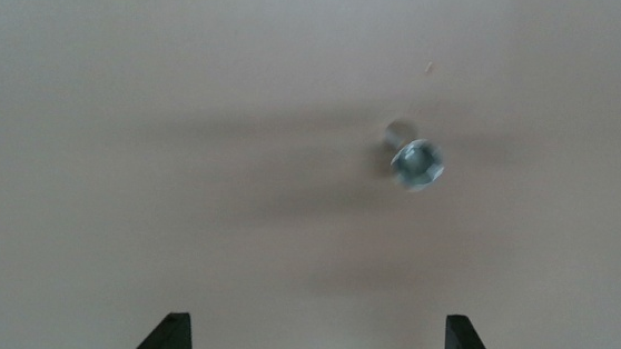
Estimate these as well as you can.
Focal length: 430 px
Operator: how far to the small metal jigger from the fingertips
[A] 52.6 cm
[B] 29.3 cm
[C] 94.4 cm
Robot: B
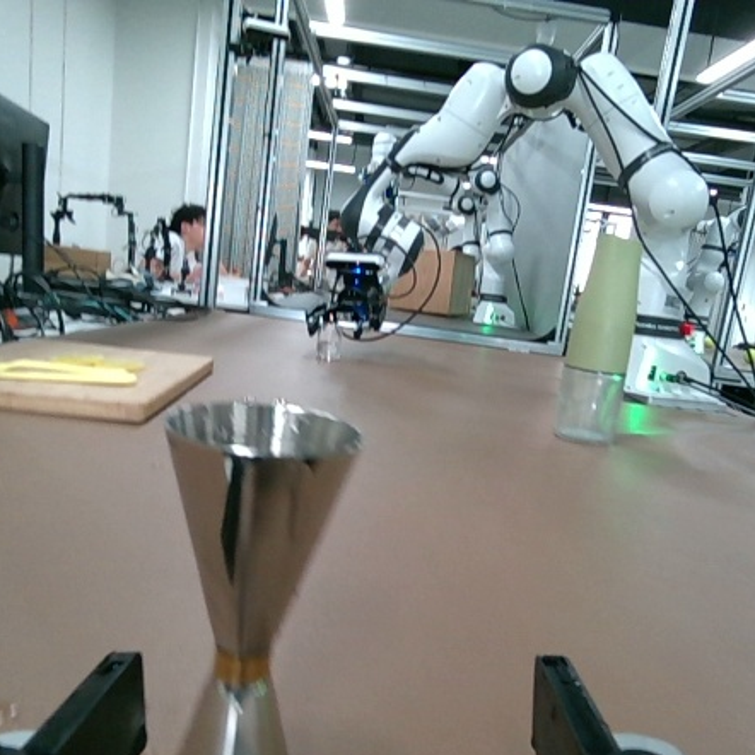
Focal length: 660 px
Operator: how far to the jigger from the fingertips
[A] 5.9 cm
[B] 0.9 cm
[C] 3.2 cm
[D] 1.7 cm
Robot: A
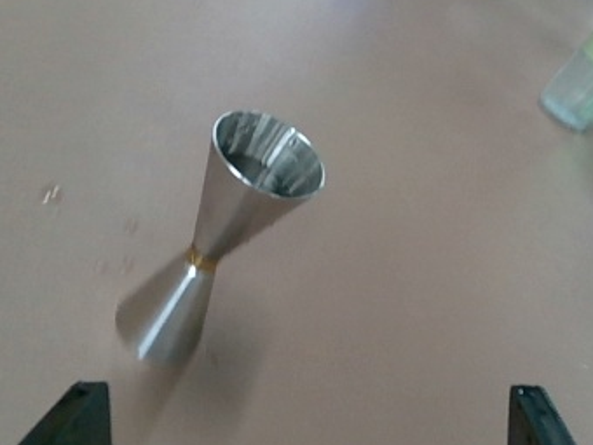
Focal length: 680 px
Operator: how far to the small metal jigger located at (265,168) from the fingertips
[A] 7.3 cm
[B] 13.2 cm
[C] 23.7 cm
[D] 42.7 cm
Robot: B
